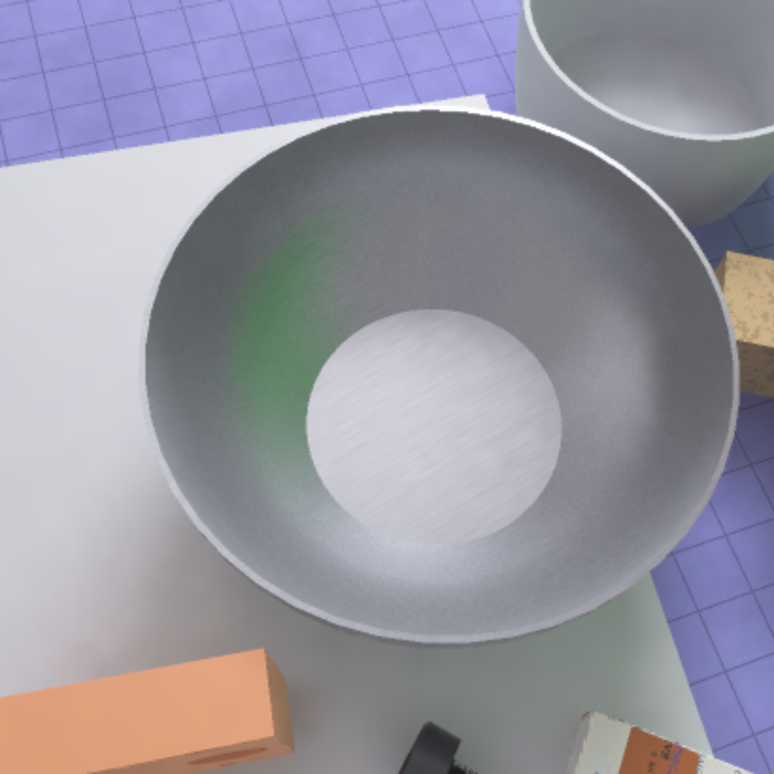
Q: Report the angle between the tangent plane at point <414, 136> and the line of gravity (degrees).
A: 6°
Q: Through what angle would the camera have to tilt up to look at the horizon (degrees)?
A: 65°
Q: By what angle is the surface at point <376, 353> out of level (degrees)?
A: 0°
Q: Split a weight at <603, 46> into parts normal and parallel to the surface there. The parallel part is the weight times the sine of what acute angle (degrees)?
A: 0°
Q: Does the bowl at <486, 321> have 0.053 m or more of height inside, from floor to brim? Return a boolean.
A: true
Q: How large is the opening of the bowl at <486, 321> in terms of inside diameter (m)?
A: 0.227 m
